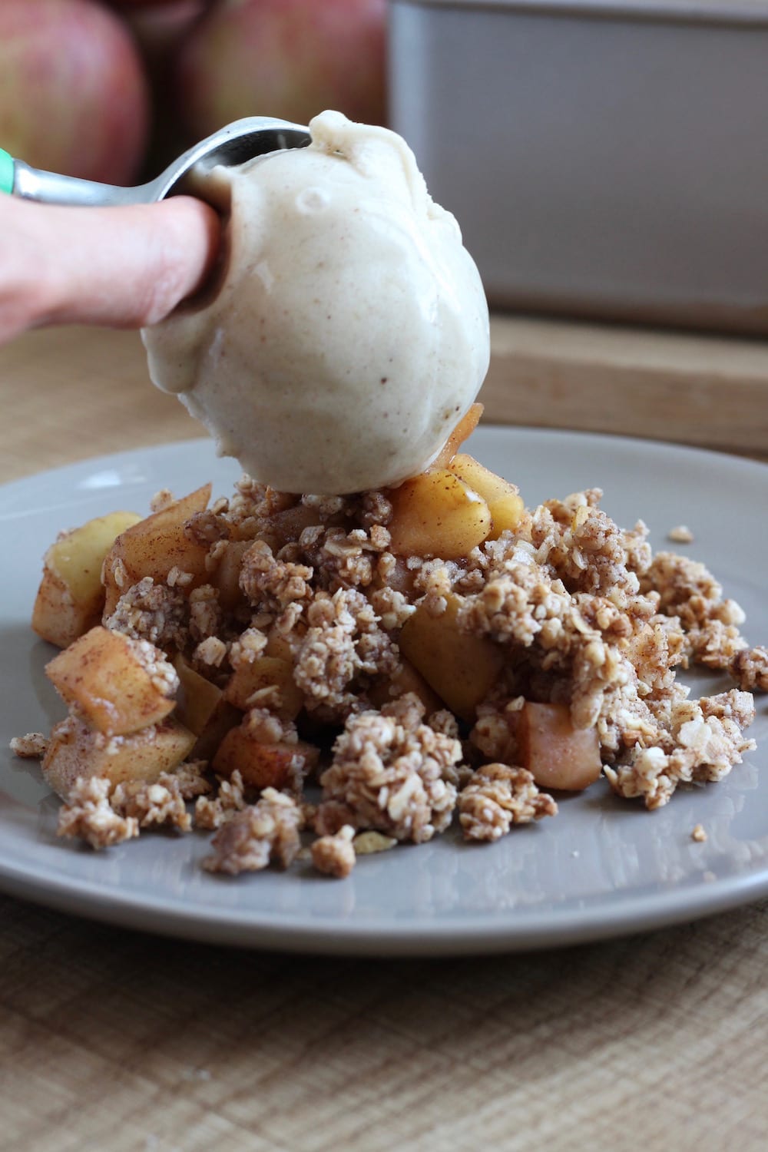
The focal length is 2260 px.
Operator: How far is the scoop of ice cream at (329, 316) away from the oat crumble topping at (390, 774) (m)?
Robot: ~0.072 m
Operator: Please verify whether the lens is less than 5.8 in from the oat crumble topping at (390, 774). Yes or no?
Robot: no
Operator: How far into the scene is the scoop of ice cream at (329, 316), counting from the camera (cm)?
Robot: ~35.2 cm
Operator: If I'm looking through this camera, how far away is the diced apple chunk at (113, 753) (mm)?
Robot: ~360 mm
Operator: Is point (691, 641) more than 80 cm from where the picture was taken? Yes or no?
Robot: no
